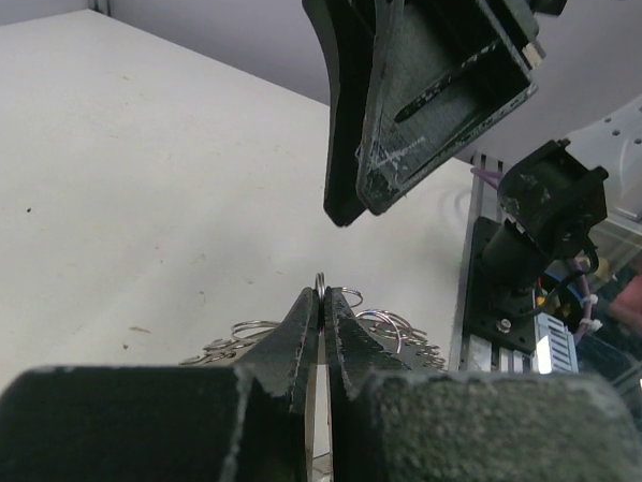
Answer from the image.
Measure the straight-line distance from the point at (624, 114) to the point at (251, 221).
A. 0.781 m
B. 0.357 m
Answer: B
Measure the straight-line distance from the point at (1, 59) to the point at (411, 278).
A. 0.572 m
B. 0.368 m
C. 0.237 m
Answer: A
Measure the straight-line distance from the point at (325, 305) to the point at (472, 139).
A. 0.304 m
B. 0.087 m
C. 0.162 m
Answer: B
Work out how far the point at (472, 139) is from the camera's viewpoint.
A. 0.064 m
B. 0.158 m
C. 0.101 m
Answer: B
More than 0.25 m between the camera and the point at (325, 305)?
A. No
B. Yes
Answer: A
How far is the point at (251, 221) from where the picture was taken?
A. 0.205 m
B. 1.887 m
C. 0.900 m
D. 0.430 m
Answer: D
